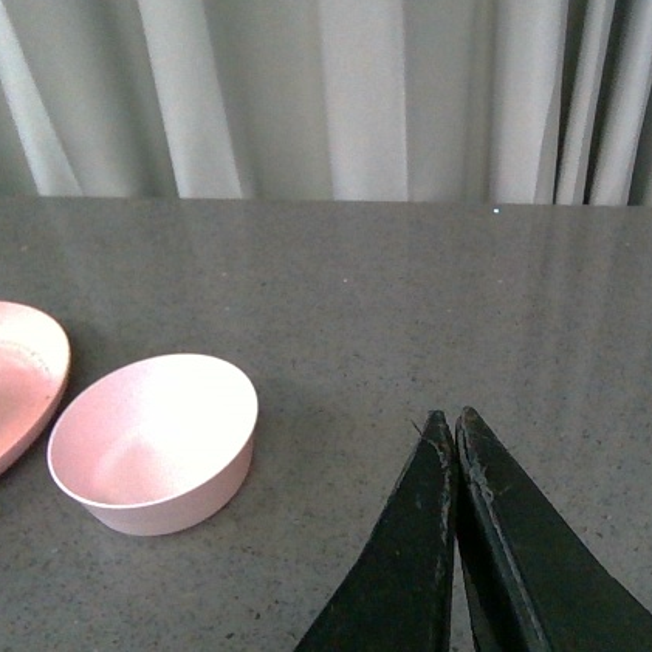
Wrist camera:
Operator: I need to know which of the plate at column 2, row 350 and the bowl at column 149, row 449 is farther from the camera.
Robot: the plate
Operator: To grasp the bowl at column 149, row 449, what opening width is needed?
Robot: 11.9 cm
